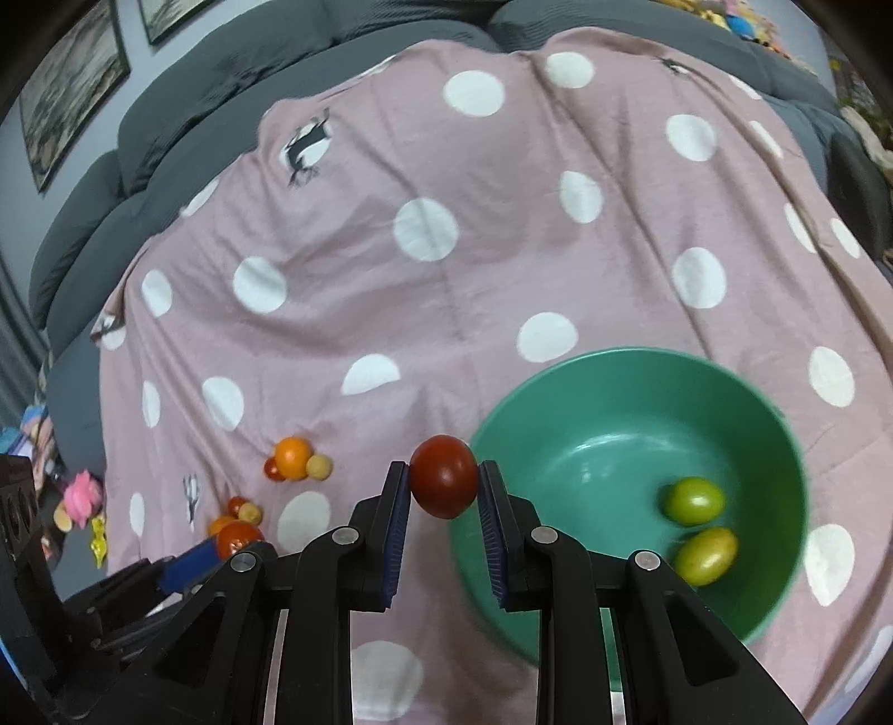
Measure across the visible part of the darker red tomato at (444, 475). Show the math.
True span ≈ 3.1 cm
Opposite edges: (444, 434), (444, 519)
Apparent span = 519 − 434 = 85 px
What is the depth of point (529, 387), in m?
0.216
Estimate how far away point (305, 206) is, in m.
0.315
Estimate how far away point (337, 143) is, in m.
0.297
